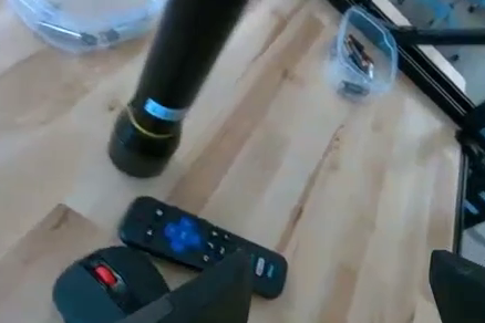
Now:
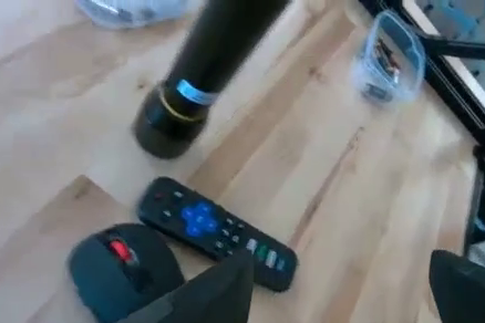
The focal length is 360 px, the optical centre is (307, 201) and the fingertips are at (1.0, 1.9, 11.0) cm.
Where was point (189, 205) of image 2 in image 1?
[172, 221]
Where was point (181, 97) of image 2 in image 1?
[149, 116]
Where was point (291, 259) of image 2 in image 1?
[281, 264]
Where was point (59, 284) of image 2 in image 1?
[46, 315]
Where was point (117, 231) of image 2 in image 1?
[101, 256]
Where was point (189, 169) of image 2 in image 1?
[168, 186]
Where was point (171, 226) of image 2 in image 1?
[155, 245]
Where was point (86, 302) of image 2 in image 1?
out of view
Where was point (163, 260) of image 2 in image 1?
[150, 280]
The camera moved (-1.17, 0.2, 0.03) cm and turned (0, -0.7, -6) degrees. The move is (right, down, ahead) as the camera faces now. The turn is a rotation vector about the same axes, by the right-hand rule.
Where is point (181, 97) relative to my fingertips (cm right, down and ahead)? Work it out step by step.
In image 1: (149, 116)
Lens distortion: small
With the camera's turn undone = (149, 116) rotated by (0, 0.7, 6) degrees = (164, 101)
Parallax in x = 164 − 181 = -17 px
Pixels from centre = 164 − 307 = -143 px
Depth = (focal length × move right − pixels from centre × move ahead) / parallax = (360 × (-1.17) − (-143) × 0.03) / (-17) = (-421.2 − (-4.29)) / (-17) = -416.91 / (-17) = 24.5 cm
Right of the camera = (x − centre x) × depth / focal length = (181 − 307) × 24.5 / 360 = -8.6 cm
Down from the camera = (y − centre y) × depth / focal length = (97 − 201) × 24.5 / 360 = -7.1 cm
Offset = (right, down, depth) − fingertips = (-8.6, -7.1, 24.5) − (1.0, 1.9, 11.0) = (-9.6, -9.0, 13.5) cm
If I closed now, would that point be between the fingertips? no
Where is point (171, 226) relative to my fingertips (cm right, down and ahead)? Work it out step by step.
In image 1: (155, 245)
Lens distortion: small
With the camera's turn undone = (155, 245) rotated by (0, 0.7, 6) degrees = (156, 229)
Parallax in x = 156 − 171 = -15 px
Pixels from centre = 156 − 307 = -151 px
Depth = (focal length × move right − pixels from centre × move ahead) / parallax = (360 × (-1.17) − (-151) × 0.03) / (-15) = (-421.2 − (-4.53)) / (-15) = -416.67 / (-15) = 27.8 cm
Right of the camera = (x − centre x) × depth / focal length = (171 − 307) × 27.8 / 360 = -10.5 cm
Down from the camera = (y − centre y) × depth / focal length = (226 − 201) × 27.8 / 360 = 1.9 cm
Offset = (right, down, depth) − fingertips = (-10.5, 1.9, 27.8) − (1.0, 1.9, 11.0) = (-11.5, 0.0, 16.8) cm
If I closed now, would that point be between the fingertips? no
